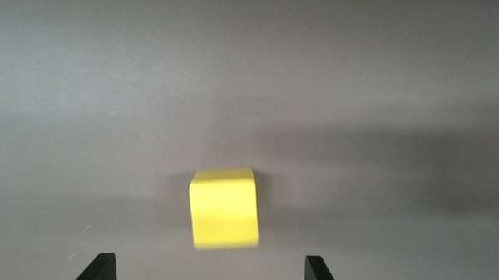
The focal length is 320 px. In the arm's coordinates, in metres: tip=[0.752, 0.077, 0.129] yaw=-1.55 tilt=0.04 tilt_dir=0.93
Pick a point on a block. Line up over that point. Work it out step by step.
Block: pixel (224, 208)
Spot straight below the gripper: (222, 219)
Error right in the image ≈ 0.001 m
Error up in the image ≈ 0.009 m
Image right, in the arm's axes = (cos(yaw), sin(yaw)) = (cos(-1.55), sin(-1.55)) = (0.021, -1.000)
Image up, in the arm's axes = (-sin(yaw), cos(yaw)) = (1.000, 0.021)
Move = error right × image right + error up × image up = 0.001 × (0.021, -1.000) + 0.009 × (1.000, 0.021) = (0.009, -0.001) m
New position = tip + move = (0.752, 0.077) + (0.009, -0.001) = (0.761, 0.076) m
Distance to move = √(0.009² + (-0.001)²) = 0.009 m
Lined up to begin with (within 0.02 m)? 0.009 < 0.02, so yes
